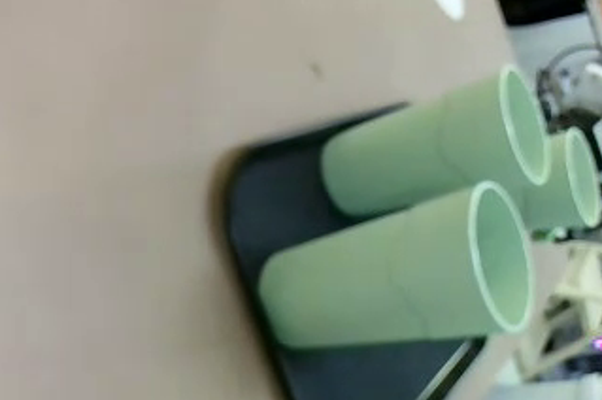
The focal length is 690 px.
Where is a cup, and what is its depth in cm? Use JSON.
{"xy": [436, 270], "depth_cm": 36.7}
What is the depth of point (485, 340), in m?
0.71
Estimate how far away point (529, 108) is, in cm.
50.6
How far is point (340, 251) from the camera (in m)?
0.41
